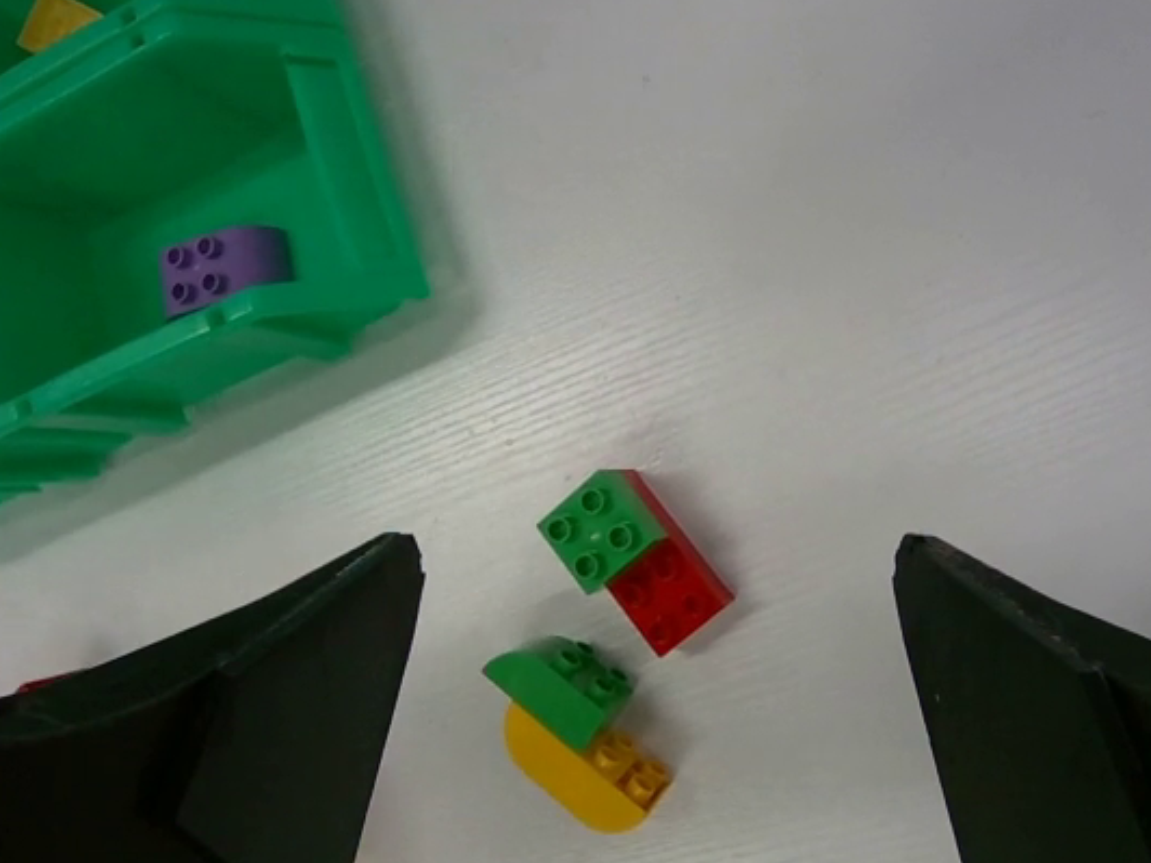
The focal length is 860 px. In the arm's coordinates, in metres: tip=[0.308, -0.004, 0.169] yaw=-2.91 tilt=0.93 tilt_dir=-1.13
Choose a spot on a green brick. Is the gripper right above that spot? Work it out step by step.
Green brick: pixel (557, 675)
Spot straight below the gripper: (791, 508)
Gap right in the picture ≈ -0.080 m
Gap up in the picture ≈ -0.058 m
Picture right, in the arm's axes = (cos(yaw), sin(yaw)) = (cos(-2.91), sin(-2.91)) = (-0.973, -0.230)
Picture up, in the arm's axes = (-sin(yaw), cos(yaw)) = (0.230, -0.973)
Move = gap right · picture right + gap up · picture up = -0.080 · (-0.973, -0.230) + (-0.058) · (0.230, -0.973) = (0.065, 0.075) m
Target = tip + move = (0.308, -0.004) + (0.065, 0.075) = (0.373, 0.071) m
Distance to move = √(0.065² + 0.075²) = 0.099 m
Lined up (within 0.02 m)? 0.099 ≥ 0.02, so no
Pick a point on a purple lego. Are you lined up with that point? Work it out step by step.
Purple lego: pixel (206, 269)
Spot straight below the gripper: (791, 508)
Gap right in the picture ≈ -0.243 m
Gap up in the picture ≈ 0.103 m
Picture right, in the arm's axes = (cos(yaw), sin(yaw)) = (cos(-2.91), sin(-2.91)) = (-0.973, -0.230)
Picture up, in the arm's axes = (-sin(yaw), cos(yaw)) = (0.230, -0.973)
Move = gap right · picture right + gap up · picture up = -0.243 · (-0.973, -0.230) + 0.103 · (0.230, -0.973) = (0.260, -0.044) m
Target = tip + move = (0.308, -0.004) + (0.260, -0.044) = (0.568, -0.048) m
Distance to move = √(0.260² + (-0.044)²) = 0.264 m
Lined up (within 0.02 m)? 0.264 ≥ 0.02, so no
